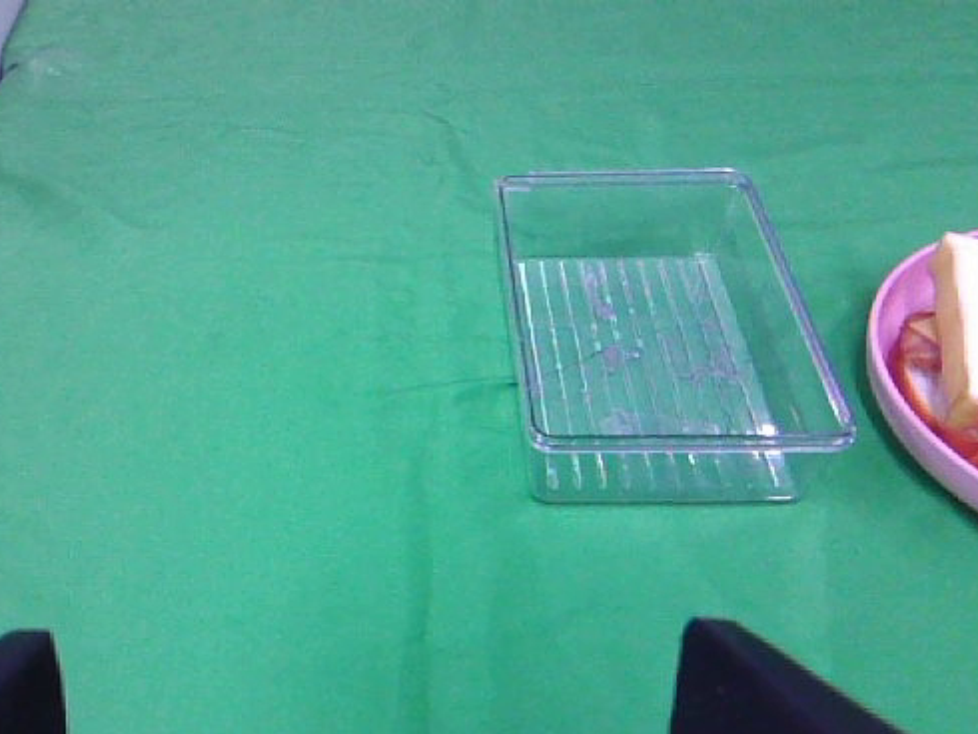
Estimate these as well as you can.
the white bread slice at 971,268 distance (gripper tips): 44.8 cm
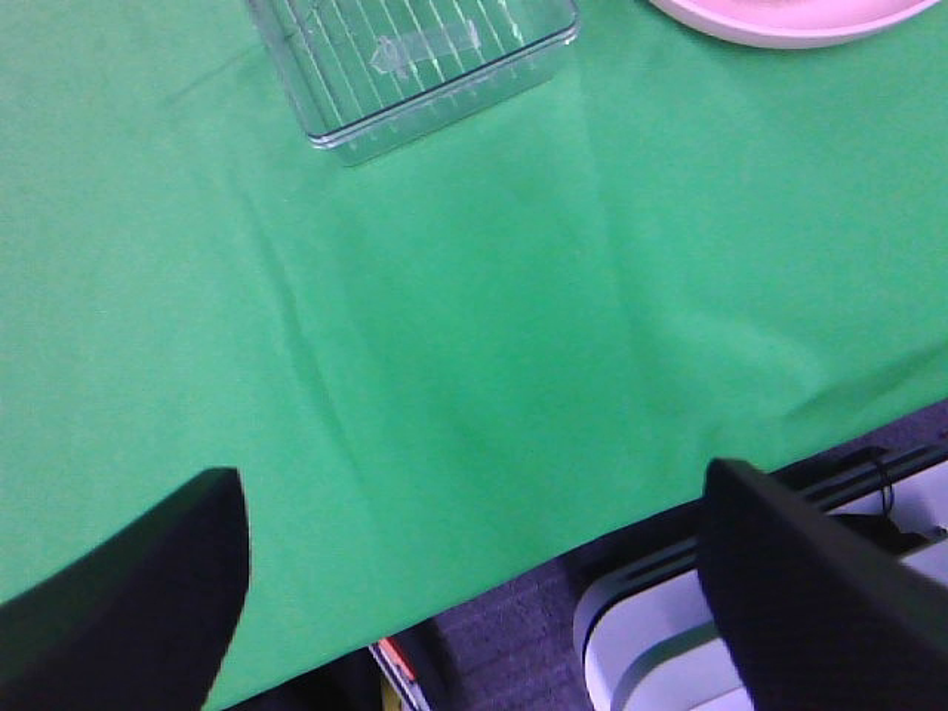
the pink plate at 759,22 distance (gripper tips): 32.8 cm
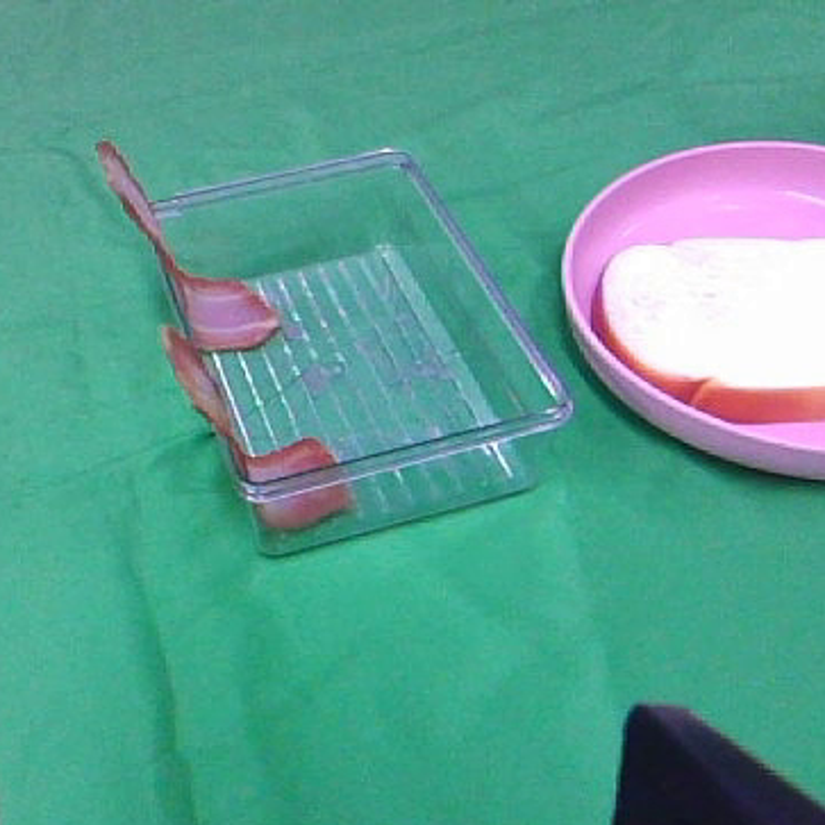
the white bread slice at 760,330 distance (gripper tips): 42.5 cm
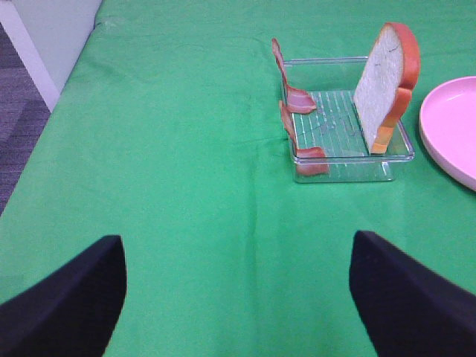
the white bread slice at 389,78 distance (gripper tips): 36.2 cm
